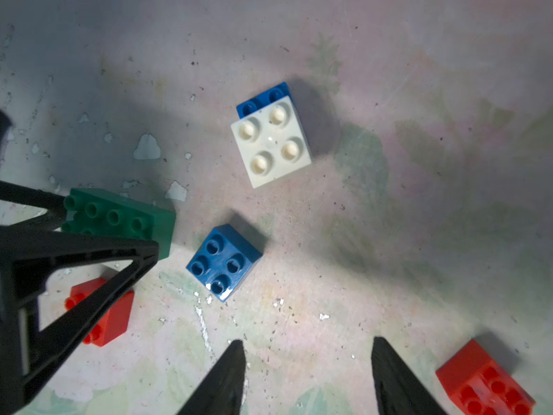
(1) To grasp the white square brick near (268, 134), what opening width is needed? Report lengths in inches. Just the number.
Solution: 1.3
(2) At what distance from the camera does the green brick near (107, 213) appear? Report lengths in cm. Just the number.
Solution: 14.9
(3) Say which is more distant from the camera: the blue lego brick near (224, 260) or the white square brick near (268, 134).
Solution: blue lego brick
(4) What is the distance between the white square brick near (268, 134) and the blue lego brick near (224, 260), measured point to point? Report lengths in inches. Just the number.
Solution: 3.0
